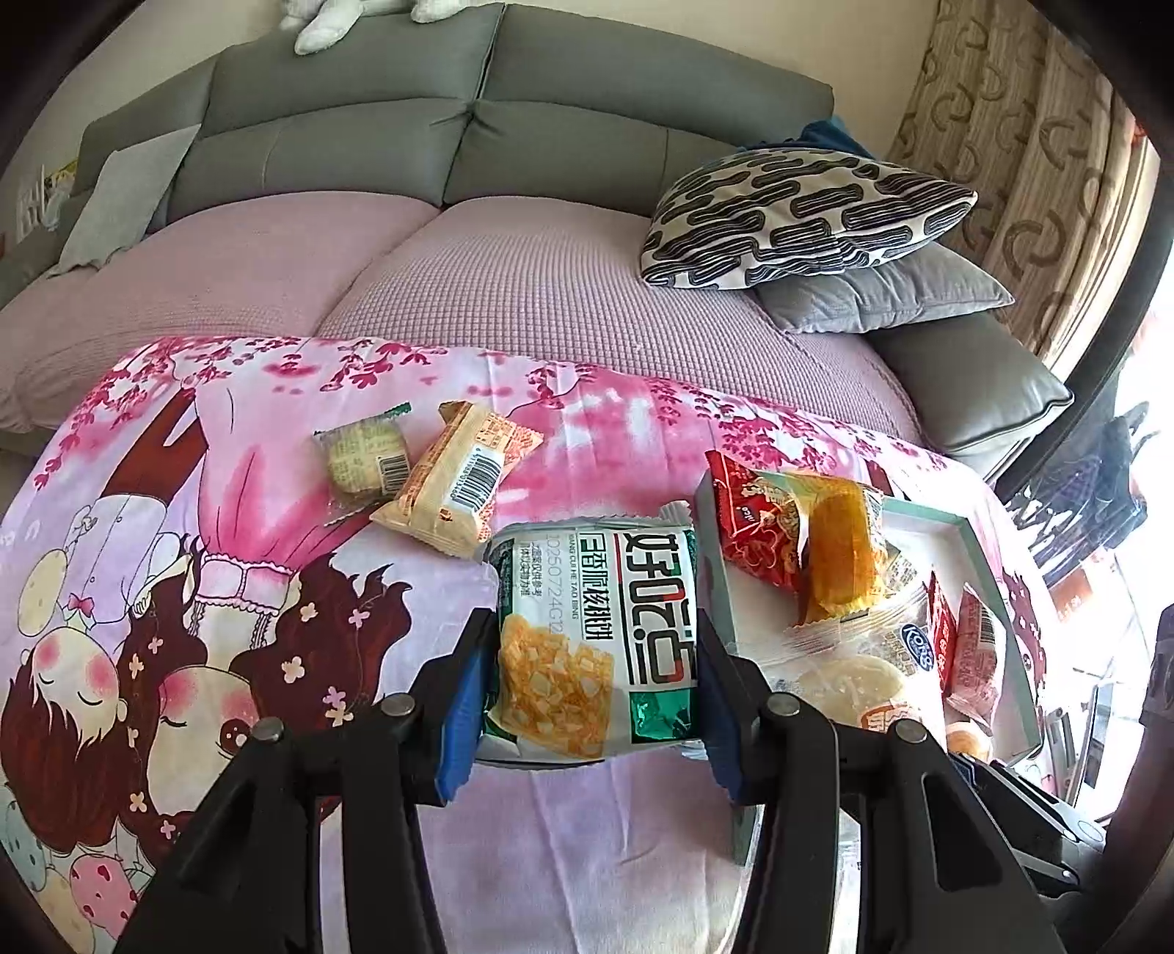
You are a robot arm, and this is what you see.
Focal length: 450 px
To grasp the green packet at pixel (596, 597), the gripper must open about 1.8 inches.
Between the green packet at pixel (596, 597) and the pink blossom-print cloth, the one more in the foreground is the green packet.
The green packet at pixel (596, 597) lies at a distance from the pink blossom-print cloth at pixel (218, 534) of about 8.8 inches.
